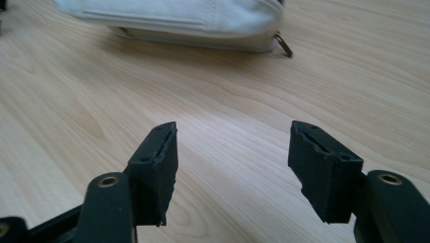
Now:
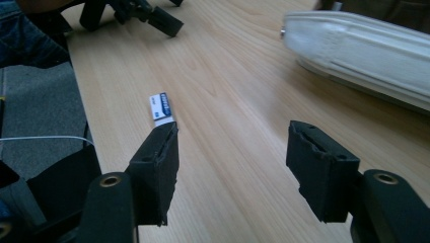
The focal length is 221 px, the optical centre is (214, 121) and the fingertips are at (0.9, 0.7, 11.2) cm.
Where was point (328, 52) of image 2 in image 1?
[80, 5]
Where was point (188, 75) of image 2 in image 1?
[9, 62]
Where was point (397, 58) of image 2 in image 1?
out of view
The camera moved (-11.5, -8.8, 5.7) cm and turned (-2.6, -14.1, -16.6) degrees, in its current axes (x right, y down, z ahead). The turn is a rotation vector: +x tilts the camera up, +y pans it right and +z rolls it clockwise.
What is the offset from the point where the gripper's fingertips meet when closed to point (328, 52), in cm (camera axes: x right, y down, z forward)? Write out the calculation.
Match in image 1: (80, 5)
Lens distortion: small
Without the rotation = (80, 5) rotated by (2.6, 14.1, 16.6) degrees = (179, -21)
Disparity in x = 179 - 328 = -149 px
Pixels from centre = 179 - 214 = -35 px
Depth = (focal length * move right - pixels from centre * move ahead) / disparity = (221 * (-11.5) - (-35) * 5.7) / (-149) = (-2541.5 - (-199.5)) / (-149) = -2342 / (-149) = 15.7 cm
Right of the camera = (x - centre x) * depth / focal length = (328 - 214) * 15.7 / 221 = 8.1 cm
Down from the camera = (y - centre y) * depth / focal length = (52 - 121) * 15.7 / 221 = -4.9 cm
From the fingertips = (right, down, depth) - fingertips = (8.1, -4.9, 15.7) - (0.9, 0.7, 11.2) = (7.2, -5.6, 4.5) cm
Would closing now pinch that exact spot? no
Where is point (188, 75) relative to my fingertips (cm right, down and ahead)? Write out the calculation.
Match in image 1: (9, 62)
Lens distortion: small
Without the rotation = (9, 62) rotated by (2.6, 14.1, 16.6) degrees = (111, 20)
Disparity in x = 111 - 188 = -77 px
Pixels from centre = 111 - 214 = -103 px
Depth = (focal length * move right - pixels from centre * move ahead) / disparity = (221 * (-11.5) - (-103) * 5.7) / (-77) = (-2541.5 - (-587.1)) / (-77) = -1954.4 / (-77) = 25.4 cm
Right of the camera = (x - centre x) * depth / focal length = (188 - 214) * 25.4 / 221 = -3.0 cm
Down from the camera = (y - centre y) * depth / focal length = (75 - 121) * 25.4 / 221 = -5.3 cm
From the fingertips = (right, down, depth) - fingertips = (-3.0, -5.3, 25.4) - (0.9, 0.7, 11.2) = (-3.9, -6.0, 14.2) cm
Would closing now pinch that exact spot? no
